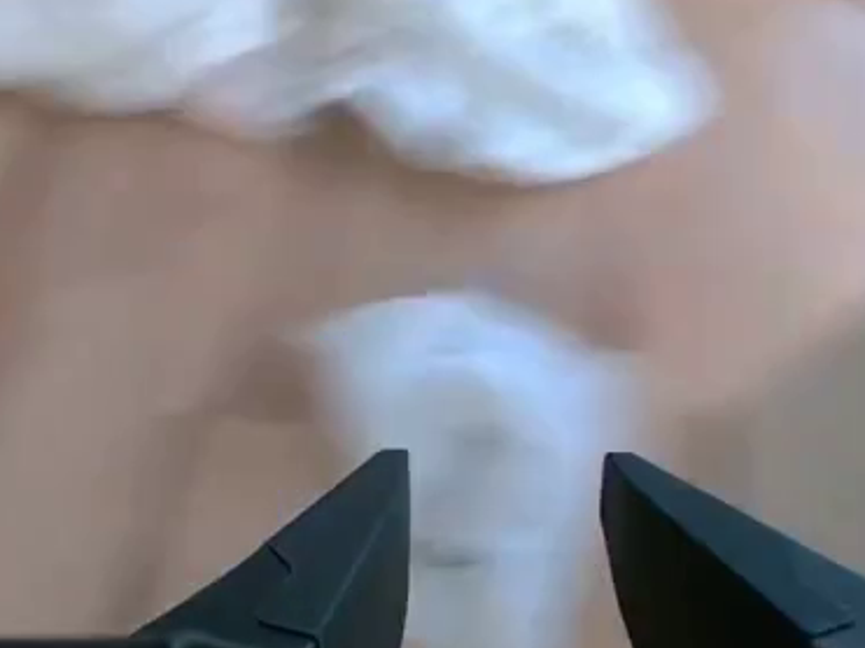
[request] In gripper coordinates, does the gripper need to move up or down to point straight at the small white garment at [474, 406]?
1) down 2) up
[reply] 1
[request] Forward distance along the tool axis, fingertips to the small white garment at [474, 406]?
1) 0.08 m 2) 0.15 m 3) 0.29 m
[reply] 2
